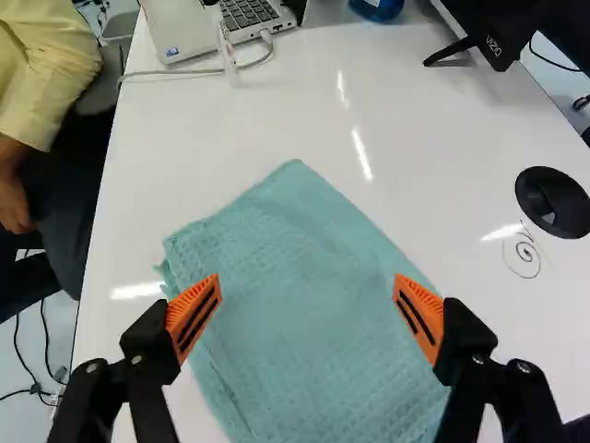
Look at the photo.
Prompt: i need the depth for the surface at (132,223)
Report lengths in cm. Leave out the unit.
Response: 23.2

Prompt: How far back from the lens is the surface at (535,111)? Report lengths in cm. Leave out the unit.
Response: 28.8

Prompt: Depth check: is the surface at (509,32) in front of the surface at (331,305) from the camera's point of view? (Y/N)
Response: N

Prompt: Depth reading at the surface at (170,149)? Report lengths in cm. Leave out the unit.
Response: 26.7

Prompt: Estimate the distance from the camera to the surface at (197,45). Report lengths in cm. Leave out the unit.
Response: 32.7

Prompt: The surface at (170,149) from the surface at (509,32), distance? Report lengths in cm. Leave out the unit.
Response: 41.1

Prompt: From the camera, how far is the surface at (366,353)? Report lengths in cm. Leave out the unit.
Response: 17.7

